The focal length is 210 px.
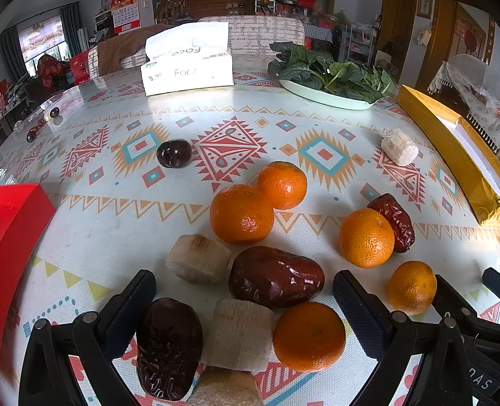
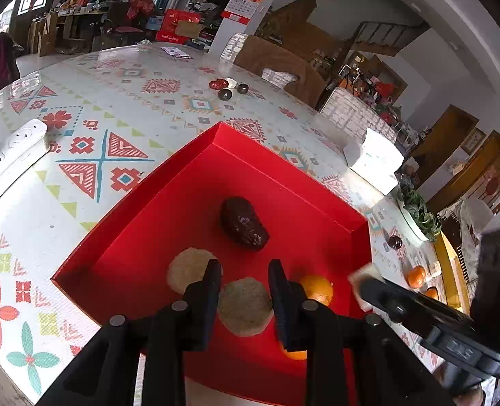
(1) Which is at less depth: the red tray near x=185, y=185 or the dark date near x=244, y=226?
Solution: dark date
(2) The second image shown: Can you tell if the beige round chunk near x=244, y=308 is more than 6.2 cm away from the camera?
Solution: yes
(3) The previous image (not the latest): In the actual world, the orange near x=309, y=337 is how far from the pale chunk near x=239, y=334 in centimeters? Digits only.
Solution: 2.9
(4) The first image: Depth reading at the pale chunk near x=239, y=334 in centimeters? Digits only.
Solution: 7.2
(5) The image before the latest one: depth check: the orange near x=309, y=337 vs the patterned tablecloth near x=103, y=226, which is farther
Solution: patterned tablecloth
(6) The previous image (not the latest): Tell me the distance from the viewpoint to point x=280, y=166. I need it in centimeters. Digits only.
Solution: 13.0
